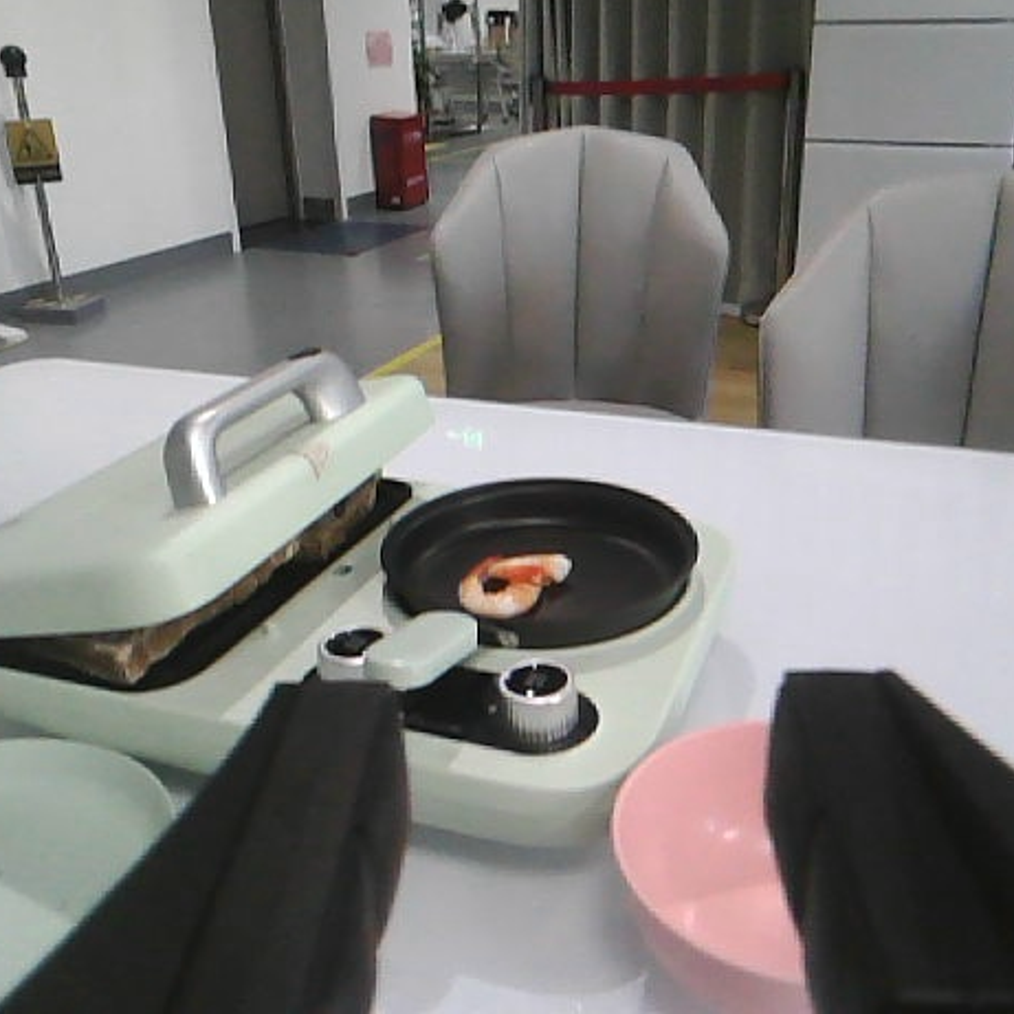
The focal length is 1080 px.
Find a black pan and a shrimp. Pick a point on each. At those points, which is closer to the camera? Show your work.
Black pan: pixel (634, 546), depth ≈ 60.1 cm
Shrimp: pixel (520, 579), depth ≈ 54.2 cm
Comparison: 54.2 < 60.1
Answer: shrimp
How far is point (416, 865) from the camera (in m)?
0.46
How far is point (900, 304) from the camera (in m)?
1.30
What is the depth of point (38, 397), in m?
1.04
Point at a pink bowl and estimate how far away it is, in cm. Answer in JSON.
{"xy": [691, 843], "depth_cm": 39.4}
